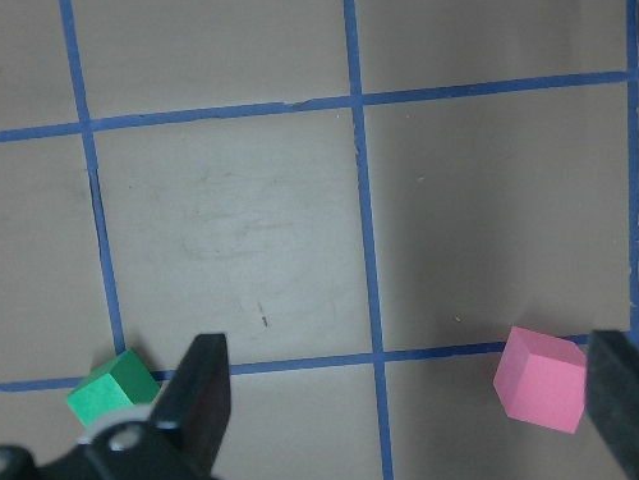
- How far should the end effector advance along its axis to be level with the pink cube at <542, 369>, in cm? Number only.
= 30.7
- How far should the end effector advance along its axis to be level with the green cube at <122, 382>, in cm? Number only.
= 32.2
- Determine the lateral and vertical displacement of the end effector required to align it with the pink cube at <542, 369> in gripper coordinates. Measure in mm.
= right by 128 / down by 168
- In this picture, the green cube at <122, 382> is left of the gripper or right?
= left
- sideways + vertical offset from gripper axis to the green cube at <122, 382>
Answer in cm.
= left by 22.9 / down by 19.3
